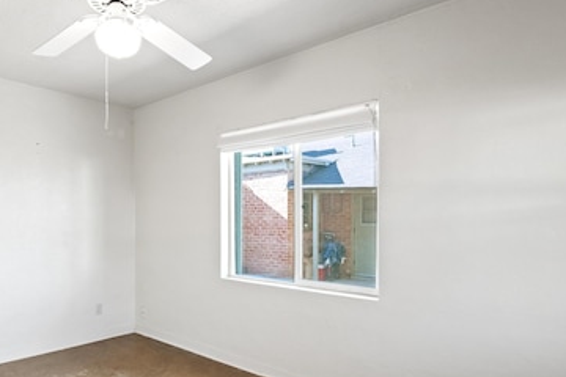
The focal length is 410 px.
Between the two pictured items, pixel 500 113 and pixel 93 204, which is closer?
pixel 500 113

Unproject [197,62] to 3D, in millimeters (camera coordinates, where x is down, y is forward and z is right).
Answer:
(-705, 2318, -500)

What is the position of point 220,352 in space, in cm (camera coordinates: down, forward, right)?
(154, 366, -59)

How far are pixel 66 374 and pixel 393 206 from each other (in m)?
2.90

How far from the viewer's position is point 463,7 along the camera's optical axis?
267 cm

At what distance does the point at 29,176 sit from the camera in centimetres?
357

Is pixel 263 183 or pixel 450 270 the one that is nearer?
pixel 450 270

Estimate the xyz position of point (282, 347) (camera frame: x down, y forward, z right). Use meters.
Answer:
(1.30, 3.27, -0.03)

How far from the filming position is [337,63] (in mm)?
3115

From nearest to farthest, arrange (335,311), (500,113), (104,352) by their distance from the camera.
(500,113) → (335,311) → (104,352)

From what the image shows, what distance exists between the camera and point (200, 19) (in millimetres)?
2643

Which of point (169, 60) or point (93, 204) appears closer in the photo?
point (169, 60)

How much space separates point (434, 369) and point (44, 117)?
388 cm

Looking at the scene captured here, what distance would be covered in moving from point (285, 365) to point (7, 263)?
265 cm

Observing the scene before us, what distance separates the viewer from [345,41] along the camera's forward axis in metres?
3.09

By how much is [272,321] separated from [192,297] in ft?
3.26

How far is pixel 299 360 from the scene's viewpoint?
3161 mm

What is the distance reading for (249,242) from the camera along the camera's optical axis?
3823 mm

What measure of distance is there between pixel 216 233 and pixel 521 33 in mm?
2581

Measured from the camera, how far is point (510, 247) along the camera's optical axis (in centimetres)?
245

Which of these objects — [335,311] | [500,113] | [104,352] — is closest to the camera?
[500,113]

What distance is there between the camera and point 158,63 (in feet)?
10.8

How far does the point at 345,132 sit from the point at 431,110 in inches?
23.7
